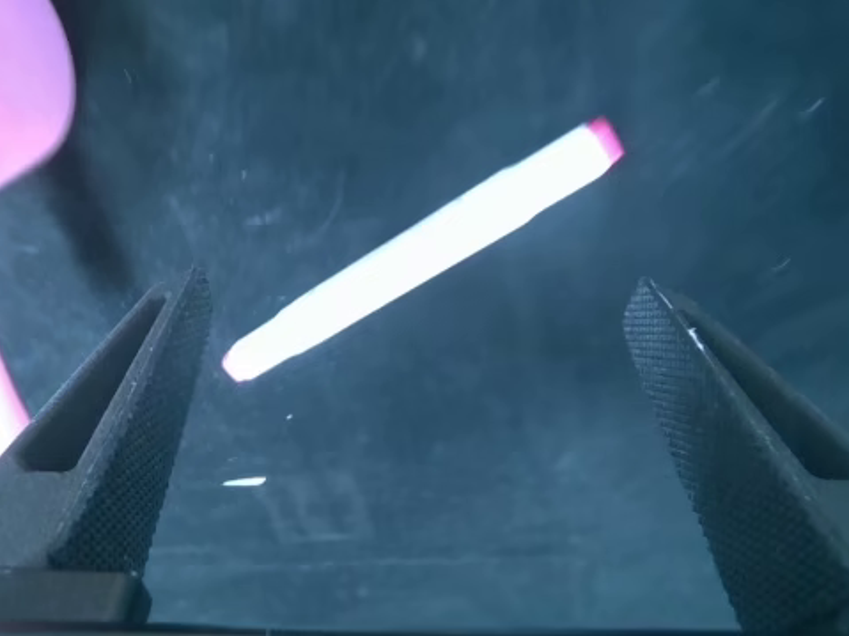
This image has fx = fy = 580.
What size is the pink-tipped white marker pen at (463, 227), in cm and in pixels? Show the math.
Physical size ~ 16.0 cm
Edges: (229, 374), (614, 133)
Size in pixels = sqrt((614 - 229)**2 + (374 - 133)**2) = 454 px
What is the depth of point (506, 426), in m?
0.233
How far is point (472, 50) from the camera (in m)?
0.158
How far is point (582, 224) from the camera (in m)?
0.182
